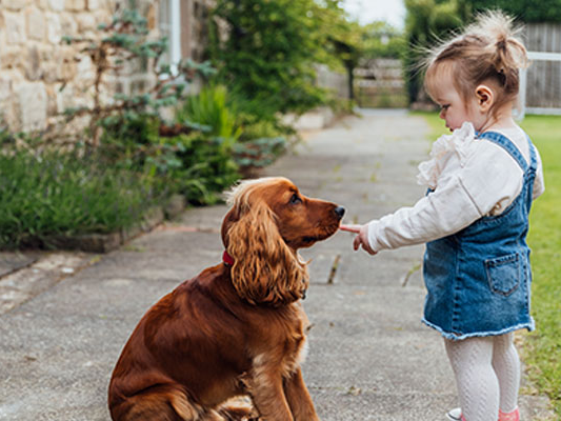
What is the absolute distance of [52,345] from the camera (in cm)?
362

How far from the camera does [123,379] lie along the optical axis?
8.45 ft

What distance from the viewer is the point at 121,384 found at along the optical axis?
8.42 ft

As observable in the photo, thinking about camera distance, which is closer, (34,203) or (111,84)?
(34,203)

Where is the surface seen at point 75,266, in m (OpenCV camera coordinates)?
(-1.32, 0.36, 5.06)

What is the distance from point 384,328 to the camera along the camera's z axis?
3862 millimetres

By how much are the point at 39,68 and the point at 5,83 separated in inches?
22.0

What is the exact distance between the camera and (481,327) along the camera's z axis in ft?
8.09

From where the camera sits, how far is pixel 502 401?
2.70m

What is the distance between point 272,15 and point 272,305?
804cm

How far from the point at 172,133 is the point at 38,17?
5.08 ft

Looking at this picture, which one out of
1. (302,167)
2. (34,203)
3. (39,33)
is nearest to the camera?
(34,203)

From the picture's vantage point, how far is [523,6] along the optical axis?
62.7 ft

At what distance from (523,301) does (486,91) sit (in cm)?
68

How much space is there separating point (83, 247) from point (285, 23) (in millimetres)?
5796

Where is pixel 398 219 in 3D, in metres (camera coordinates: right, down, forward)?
(0.37, 0.03, 2.48)

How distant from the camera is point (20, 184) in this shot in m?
5.51

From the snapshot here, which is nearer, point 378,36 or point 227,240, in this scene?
point 227,240

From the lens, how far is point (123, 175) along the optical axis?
6352 mm

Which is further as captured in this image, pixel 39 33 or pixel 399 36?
pixel 399 36

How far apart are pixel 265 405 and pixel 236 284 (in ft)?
1.28

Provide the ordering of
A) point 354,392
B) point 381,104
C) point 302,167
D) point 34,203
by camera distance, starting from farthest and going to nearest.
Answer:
point 381,104, point 302,167, point 34,203, point 354,392

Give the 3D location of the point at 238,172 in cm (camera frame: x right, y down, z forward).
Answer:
(-43, -39, 802)
